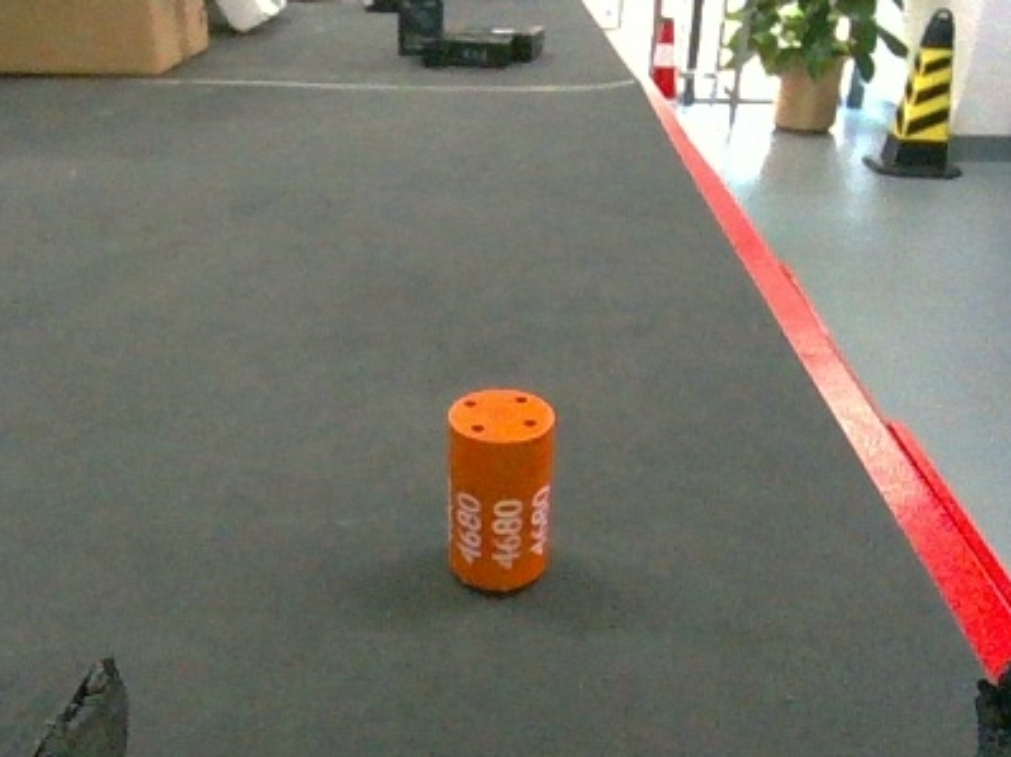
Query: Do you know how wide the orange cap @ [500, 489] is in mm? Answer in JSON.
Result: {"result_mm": 42}
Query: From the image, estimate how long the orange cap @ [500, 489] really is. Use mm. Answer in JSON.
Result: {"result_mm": 88}
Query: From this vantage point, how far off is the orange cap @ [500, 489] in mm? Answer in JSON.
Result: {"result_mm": 415}
